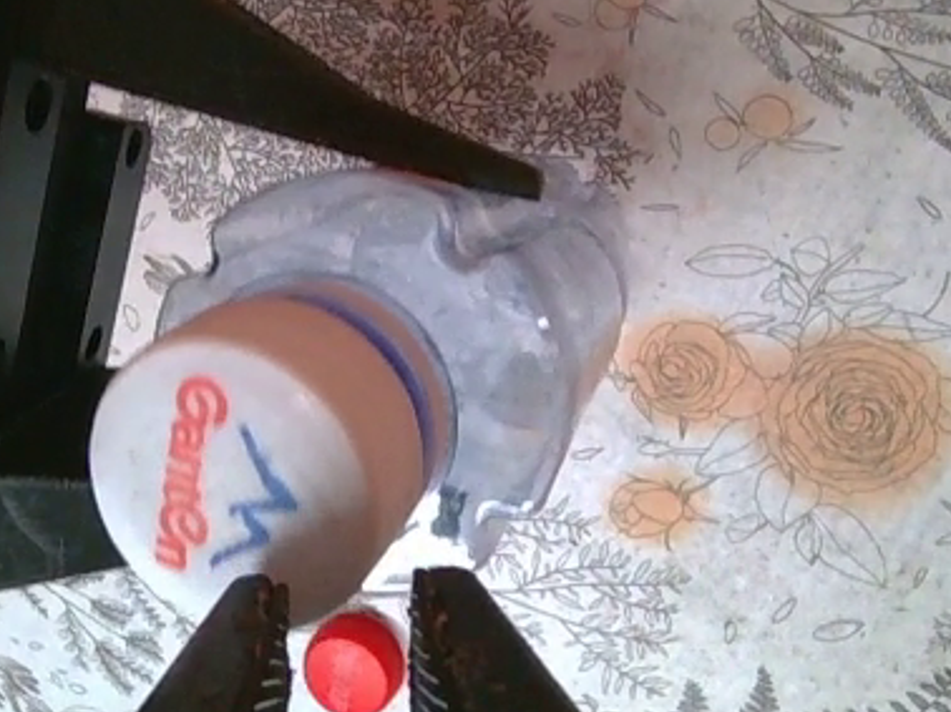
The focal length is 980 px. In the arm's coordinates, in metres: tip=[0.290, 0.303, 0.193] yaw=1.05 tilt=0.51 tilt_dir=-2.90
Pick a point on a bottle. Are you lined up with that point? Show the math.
Bottle: at (353, 396)
Where the gripper would land: (374, 591)
Gap right in the image ≈ -0.003 m
Gap up in the image ≈ 0.020 m
Image right, in the arm's axes = (cos(yaw), sin(yaw)) = (cos(1.05), sin(1.05)) = (0.498, 0.867)
Image up, in the arm's axes = (-sin(yaw), cos(yaw)) = (-0.867, 0.498)
Move = gap right × image right + gap up × image up = -0.003 × (0.498, 0.867) + 0.020 × (-0.867, 0.498) = (-0.019, 0.007) m
New position = tip + move = (0.290, 0.303) + (-0.019, 0.007) = (0.271, 0.310) m
Distance to move = √((-0.019)² + 0.007²) = 0.02025 m
Lined up (within 0.02 m)? 0.02025 ≥ 0.02, so no
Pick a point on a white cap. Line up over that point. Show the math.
White cap: at (257, 439)
Where the gripper would land: (374, 591)
Gap right in the image ≈ -0.011 m
Gap up in the image ≈ 0.015 m
Image right, in the arm's axes = (cos(yaw), sin(yaw)) = (cos(1.05), sin(1.05)) = (0.498, 0.867)
Image up, in the arm's axes = (-sin(yaw), cos(yaw)) = (-0.867, 0.498)
Move = gap right × image right + gap up × image up = -0.011 × (0.498, 0.867) + 0.015 × (-0.867, 0.498) = (-0.018, -0.002) m
New position = tip + move = (0.290, 0.303) + (-0.018, -0.002) = (0.272, 0.301) m
Distance to move = √((-0.018)² + (-0.002)²) = 0.018 m
Lined up before the move (within 0.02 m)? 0.018 < 0.02, so yes
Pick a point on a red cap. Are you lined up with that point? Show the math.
Red cap: at (353, 657)
Where the gripper would land: (374, 591)
Gap right in the image ≈ -0.066 m
Gap up in the image ≈ -0.099 m
Image right, in the arm's axes = (cos(yaw), sin(yaw)) = (cos(1.05), sin(1.05)) = (0.498, 0.867)
Image up, in the arm's axes = (-sin(yaw), cos(yaw)) = (-0.867, 0.498)
Move = gap right × image right + gap up × image up = -0.066 × (0.498, 0.867) + (-0.099) × (-0.867, 0.498) = (0.053, -0.107) m
New position = tip + move = (0.290, 0.303) + (0.053, -0.107) = (0.343, 0.196) m
Distance to move = √(0.053² + (-0.107)²) = 0.119 m
Lined up (within 0.02 m)? 0.119 ≥ 0.02, so no
